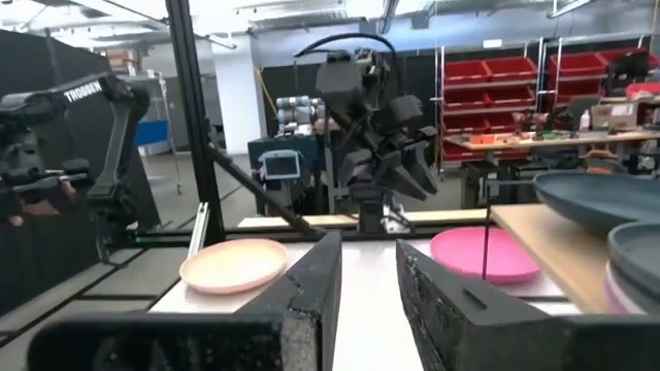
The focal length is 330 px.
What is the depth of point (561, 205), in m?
0.305
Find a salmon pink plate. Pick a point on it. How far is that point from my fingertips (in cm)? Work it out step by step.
Where the fingertips would meet: pixel (363, 243), depth ≈ 10.9 cm
Salmon pink plate: pixel (233, 264), depth ≈ 62.8 cm
Forward = object depth - fingertip depth = 62.8 - 10.9 = 51.9 cm
Right of the fingertips ≈ -19.4 cm
Down from the fingertips ≈ 12.9 cm
Straight-line distance = √(forward² + right² + down²) = √(51.9² + (-19.4)² + 12.9²) = 56.9 cm
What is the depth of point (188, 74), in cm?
64.4
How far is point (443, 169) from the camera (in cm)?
358.5
